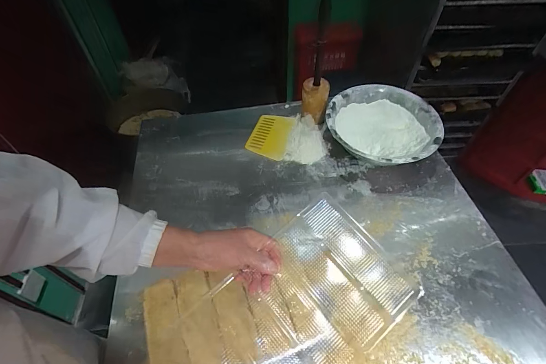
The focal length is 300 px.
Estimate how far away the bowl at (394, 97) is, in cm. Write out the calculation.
Edges: (326, 124), (443, 124)
Physical size ≈ 31.3 cm
Size in pixels = 443 - 326 = 117 px
Depth = focal length × physical size / size in pixels = 300 × 31.3 / 117 = 80.3 cm
